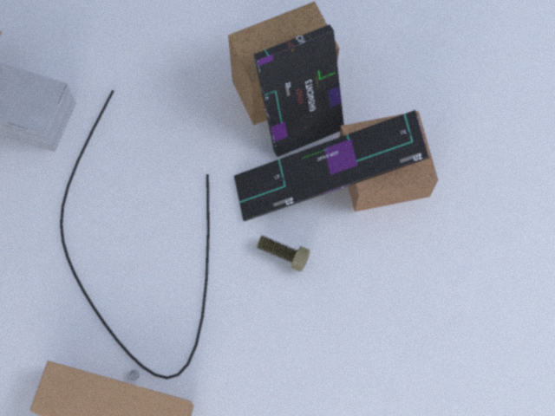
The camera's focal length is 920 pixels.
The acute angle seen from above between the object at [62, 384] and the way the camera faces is 76 degrees.
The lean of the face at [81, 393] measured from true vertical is 90 degrees.
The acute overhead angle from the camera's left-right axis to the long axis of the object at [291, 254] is 24 degrees.
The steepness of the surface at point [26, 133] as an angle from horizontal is 90 degrees.
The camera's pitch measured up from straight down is 19 degrees.
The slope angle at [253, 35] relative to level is 0 degrees.
